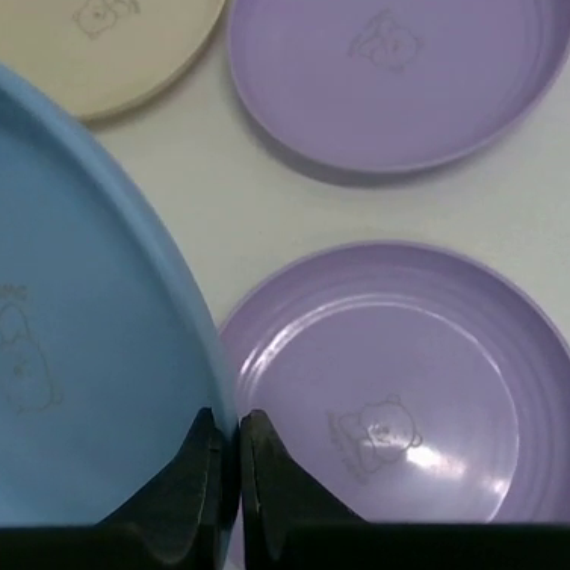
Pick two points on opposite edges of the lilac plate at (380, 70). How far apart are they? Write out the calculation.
Physical span: about 18.8 cm
Edges: (232, 69), (560, 69)
Span in the image = 560 - 232 = 328 px
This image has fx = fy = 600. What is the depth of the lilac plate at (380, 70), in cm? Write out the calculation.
Depth = focal length * physical span / span in the image = 600 * 18.8 / 328 = 34.4 cm
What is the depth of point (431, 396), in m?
0.32
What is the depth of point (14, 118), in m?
0.15
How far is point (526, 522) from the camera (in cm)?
29.1
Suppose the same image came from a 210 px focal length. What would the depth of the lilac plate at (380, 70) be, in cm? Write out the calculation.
Depth = focal length * physical span / span in the image = 210 * 18.8 / 328 = 12.0 cm
